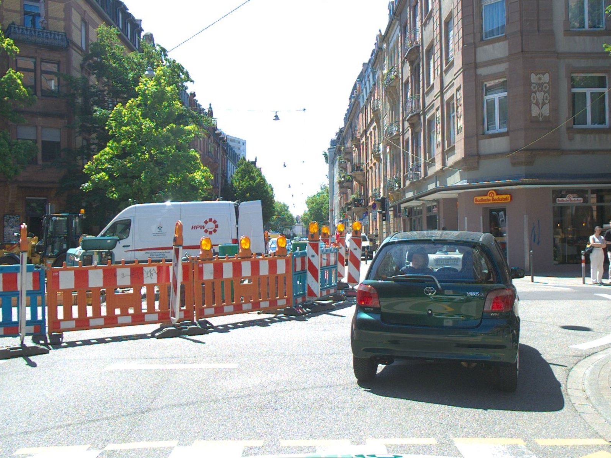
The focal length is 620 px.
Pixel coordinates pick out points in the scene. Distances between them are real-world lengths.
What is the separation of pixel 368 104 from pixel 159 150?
1346 inches

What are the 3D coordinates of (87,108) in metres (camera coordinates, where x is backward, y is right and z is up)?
(-39.38, -13.80, 7.28)

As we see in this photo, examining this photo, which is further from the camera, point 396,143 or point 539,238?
point 396,143

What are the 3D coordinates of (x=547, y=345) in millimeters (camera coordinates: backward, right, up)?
(-8184, 3233, -1493)

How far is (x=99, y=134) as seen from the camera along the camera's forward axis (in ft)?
126

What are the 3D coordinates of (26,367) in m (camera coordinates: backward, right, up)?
(-7.30, -3.26, -1.54)

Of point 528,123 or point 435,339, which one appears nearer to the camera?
point 435,339

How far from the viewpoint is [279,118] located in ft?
132

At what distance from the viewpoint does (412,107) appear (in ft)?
120

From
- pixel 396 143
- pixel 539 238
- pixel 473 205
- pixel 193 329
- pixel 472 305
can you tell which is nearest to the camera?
pixel 472 305

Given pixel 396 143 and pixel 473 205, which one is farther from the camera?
pixel 396 143

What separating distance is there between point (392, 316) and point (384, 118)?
44.2m

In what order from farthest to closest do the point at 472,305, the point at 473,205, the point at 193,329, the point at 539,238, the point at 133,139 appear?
1. the point at 133,139
2. the point at 473,205
3. the point at 539,238
4. the point at 193,329
5. the point at 472,305

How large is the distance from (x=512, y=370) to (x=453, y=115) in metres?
23.9

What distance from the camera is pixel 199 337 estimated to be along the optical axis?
28.9ft

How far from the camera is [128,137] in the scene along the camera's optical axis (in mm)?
30708

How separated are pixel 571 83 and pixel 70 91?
27328mm

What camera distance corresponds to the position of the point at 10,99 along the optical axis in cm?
2942

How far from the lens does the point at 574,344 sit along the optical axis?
823 centimetres

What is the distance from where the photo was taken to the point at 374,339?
224 inches

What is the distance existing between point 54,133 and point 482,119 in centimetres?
2370

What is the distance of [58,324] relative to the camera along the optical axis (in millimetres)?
10638

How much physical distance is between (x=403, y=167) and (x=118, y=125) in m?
18.8
